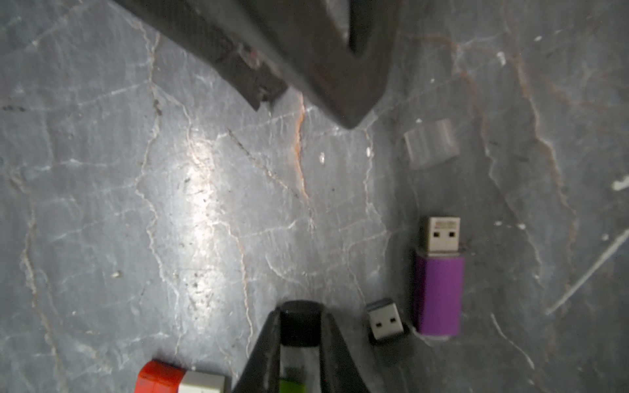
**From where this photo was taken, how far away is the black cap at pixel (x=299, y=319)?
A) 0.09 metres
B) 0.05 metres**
A) 0.09 metres

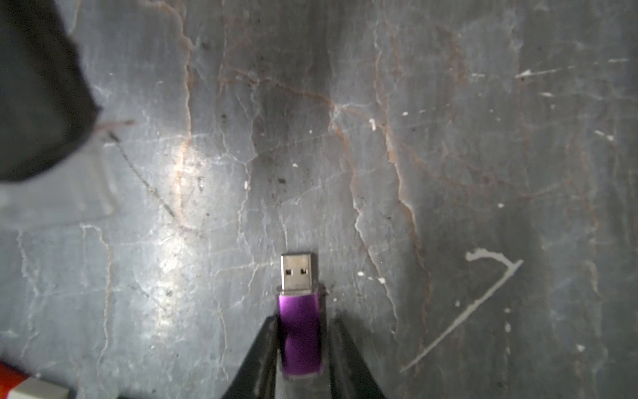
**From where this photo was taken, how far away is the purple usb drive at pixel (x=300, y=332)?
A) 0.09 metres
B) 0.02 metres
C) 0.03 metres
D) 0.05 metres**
A) 0.09 metres

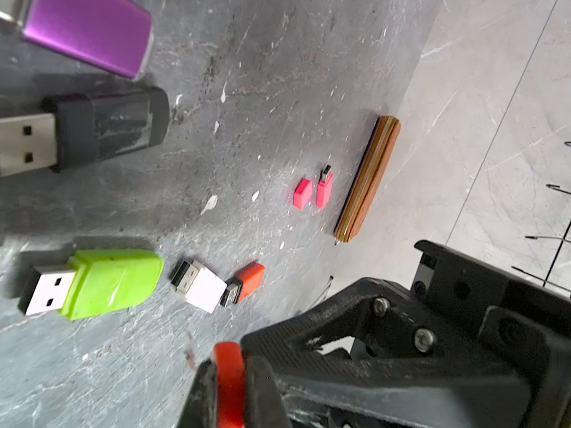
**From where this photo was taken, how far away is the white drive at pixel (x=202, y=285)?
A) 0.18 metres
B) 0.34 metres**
A) 0.18 metres

